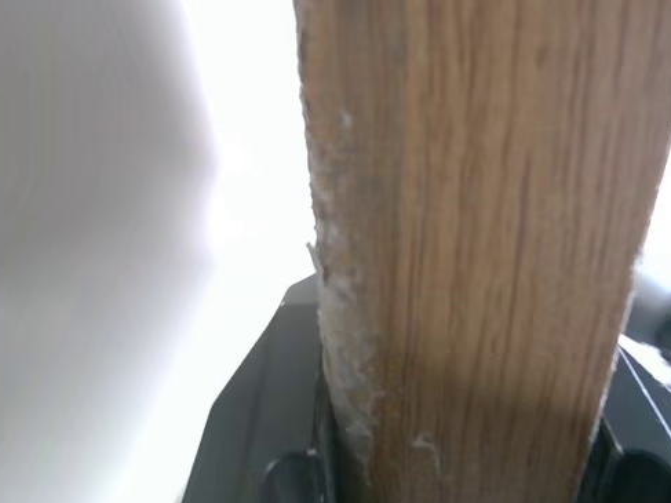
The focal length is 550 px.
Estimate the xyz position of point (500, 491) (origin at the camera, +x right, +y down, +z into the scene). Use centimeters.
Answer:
(1.9, 2.8, 6.3)

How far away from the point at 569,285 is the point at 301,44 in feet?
0.118

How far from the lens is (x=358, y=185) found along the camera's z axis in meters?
0.053

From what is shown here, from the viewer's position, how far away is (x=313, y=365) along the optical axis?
0.069 meters

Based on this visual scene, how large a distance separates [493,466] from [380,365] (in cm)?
1.9

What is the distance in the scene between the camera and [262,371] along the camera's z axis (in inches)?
2.72

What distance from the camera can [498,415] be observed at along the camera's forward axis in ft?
0.193

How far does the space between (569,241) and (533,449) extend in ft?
0.081

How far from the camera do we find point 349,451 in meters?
0.065

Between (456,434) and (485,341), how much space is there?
0.012 meters

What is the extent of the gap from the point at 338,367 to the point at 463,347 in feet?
0.046

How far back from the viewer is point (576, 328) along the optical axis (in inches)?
2.17

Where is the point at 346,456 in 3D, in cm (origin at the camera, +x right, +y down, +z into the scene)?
(0.1, 2.5, 6.6)

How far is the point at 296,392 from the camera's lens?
0.066 m

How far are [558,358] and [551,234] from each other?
0.014m

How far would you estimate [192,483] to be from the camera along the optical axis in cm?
5.8

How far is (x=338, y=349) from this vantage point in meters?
0.060

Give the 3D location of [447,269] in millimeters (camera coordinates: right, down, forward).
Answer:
(11, 2, 54)
